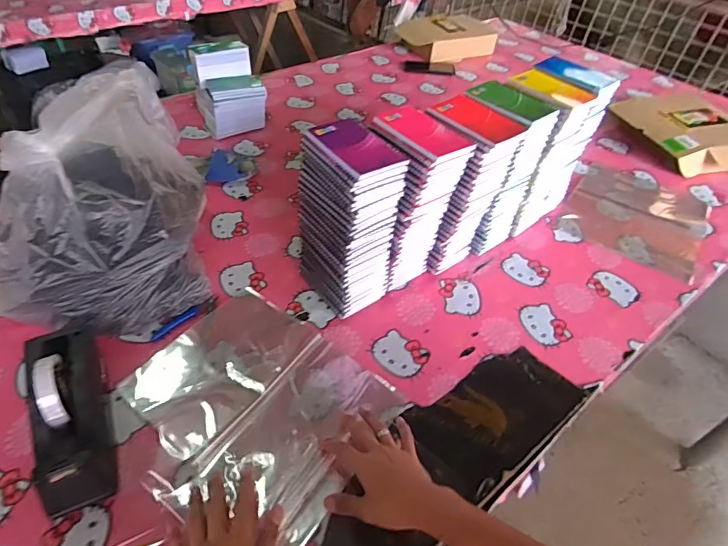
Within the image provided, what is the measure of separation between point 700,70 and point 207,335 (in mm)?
1914

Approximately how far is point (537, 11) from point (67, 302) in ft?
7.036

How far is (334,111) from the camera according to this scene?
4.319ft

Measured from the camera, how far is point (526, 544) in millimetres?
461

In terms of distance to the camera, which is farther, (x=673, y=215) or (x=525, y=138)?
(x=673, y=215)

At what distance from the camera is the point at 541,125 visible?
0.745 m

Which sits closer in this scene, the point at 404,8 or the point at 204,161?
the point at 204,161

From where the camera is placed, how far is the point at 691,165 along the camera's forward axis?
1.206 meters

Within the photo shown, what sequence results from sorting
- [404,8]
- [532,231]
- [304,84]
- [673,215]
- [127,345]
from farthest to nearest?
[404,8] → [304,84] → [673,215] → [532,231] → [127,345]

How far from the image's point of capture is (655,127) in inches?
48.13

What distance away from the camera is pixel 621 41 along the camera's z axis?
1.836 metres

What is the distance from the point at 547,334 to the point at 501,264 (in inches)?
6.60

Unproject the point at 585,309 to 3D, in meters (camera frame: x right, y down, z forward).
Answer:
(0.392, 0.061, 0.866)

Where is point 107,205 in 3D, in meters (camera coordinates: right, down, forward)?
(-0.371, -0.099, 0.635)

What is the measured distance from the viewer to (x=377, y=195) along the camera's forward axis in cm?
62.5

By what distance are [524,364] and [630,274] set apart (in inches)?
13.58

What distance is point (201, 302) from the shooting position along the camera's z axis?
0.773m

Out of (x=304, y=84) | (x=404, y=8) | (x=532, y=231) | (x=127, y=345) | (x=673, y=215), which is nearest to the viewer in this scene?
(x=127, y=345)

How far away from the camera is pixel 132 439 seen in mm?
608

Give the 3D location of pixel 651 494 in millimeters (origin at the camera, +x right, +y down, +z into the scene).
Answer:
(952, 729, 1687)

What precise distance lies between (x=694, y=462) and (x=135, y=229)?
195.7 centimetres

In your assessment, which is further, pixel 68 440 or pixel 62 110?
pixel 62 110

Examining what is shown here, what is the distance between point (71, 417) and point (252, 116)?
2.769 ft
